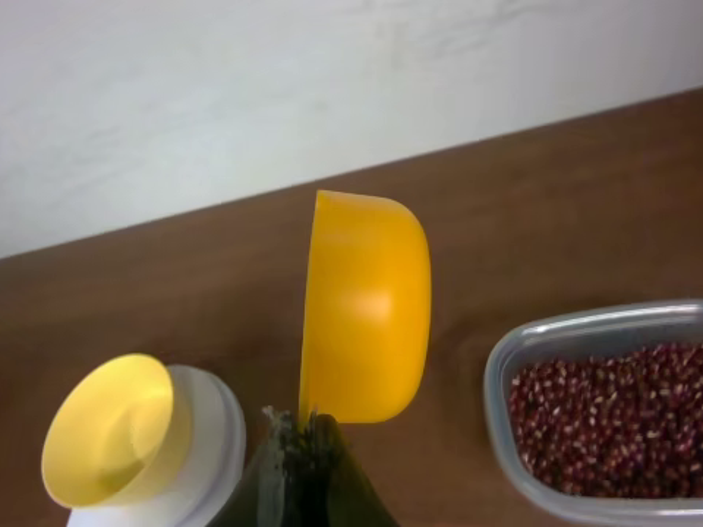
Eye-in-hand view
Query: Distance of the surface at (x=101, y=35) from camera < 70 centimetres? Reply YES or NO.
Result: YES
Query: Distance of the surface at (x=555, y=319) from camera < 10 centimetres? Reply YES or NO.
Result: NO
Query: Distance of the surface at (x=321, y=454) from camera < 3 centimetres? Reply YES or NO.
Result: NO
Query: Distance of the surface at (x=117, y=243) from camera < 33 centimetres? Reply YES or NO.
Result: NO
Query: Distance of the surface at (x=426, y=125) from camera < 30 centimetres? Reply YES or NO.
Result: NO
Query: Distance of the surface at (x=440, y=338) from camera < 20 centimetres? Reply YES or NO.
Result: NO
Query: distance camera the surface at (x=589, y=246)
Use centimeters. Leave out the unit.
Result: 43.2
Query: The surface at (x=555, y=319) and the surface at (x=101, y=35): distance in centimeters? Leave out the unit.
Result: 48.4
